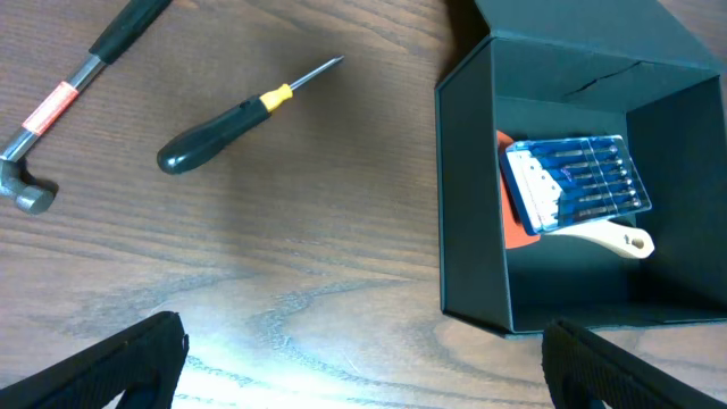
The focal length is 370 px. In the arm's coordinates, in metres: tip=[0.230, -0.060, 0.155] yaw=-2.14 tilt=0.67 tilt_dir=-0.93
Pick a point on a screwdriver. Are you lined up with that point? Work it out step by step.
Screwdriver: pixel (195, 147)
Spot straight below the gripper: (298, 290)
Error right in the image ≈ -0.070 m
Error up in the image ≈ 0.091 m
Image right, in the arm's axes = (cos(yaw), sin(yaw)) = (cos(-2.14), sin(-2.14)) = (-0.539, -0.842)
Image up, in the arm's axes = (-sin(yaw), cos(yaw)) = (0.842, -0.539)
Move = error right * image right + error up * image up = -0.070 * (-0.539, -0.842) + 0.091 * (0.842, -0.539) = (0.114, 0.010) m
Target = tip + move = (0.230, -0.060) + (0.114, 0.010) = (0.344, -0.050) m
Distance to move = sqrt(0.114^2 + 0.010^2) = 0.114 m
Lined up (within 0.02 m)? 0.114 >= 0.02, so no
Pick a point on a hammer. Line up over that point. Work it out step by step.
Hammer: pixel (34, 198)
Spot straight below the gripper: (298, 290)
Error right in the image ≈ -0.156 m
Error up in the image ≈ 0.055 m
Image right, in the arm's axes = (cos(yaw), sin(yaw)) = (cos(-2.14), sin(-2.14)) = (-0.539, -0.842)
Image up, in the arm's axes = (-sin(yaw), cos(yaw)) = (0.842, -0.539)
Move = error right * image right + error up * image up = -0.156 * (-0.539, -0.842) + 0.055 * (0.842, -0.539) = (0.130, 0.102) m
Target = tip + move = (0.230, -0.060) + (0.130, 0.102) = (0.360, 0.042) m
Distance to move = sqrt(0.130^2 + 0.102^2) = 0.165 m
Lined up before the move (within 0.02 m)? 0.165 >= 0.02, so no
